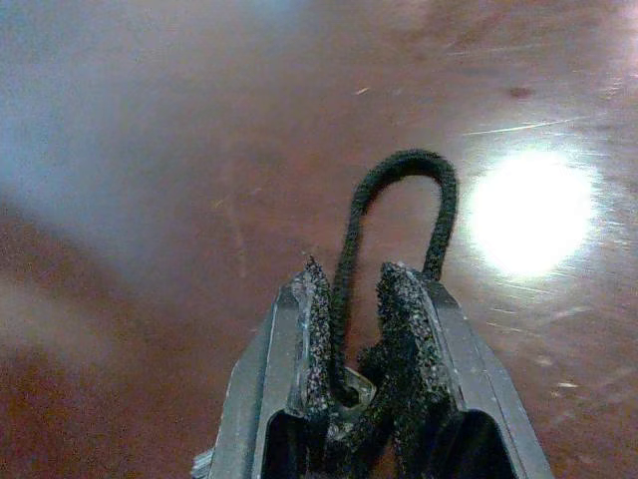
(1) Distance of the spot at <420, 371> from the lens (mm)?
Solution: 70 millimetres
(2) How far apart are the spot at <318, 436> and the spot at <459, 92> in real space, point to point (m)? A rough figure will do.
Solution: 0.12 metres
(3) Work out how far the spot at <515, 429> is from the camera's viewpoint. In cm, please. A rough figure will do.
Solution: 6 centimetres
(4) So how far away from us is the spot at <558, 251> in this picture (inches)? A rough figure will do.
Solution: 4 inches
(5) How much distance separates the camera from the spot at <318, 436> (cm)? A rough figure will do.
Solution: 7 centimetres
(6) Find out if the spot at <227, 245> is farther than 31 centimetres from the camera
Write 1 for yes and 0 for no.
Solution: 0
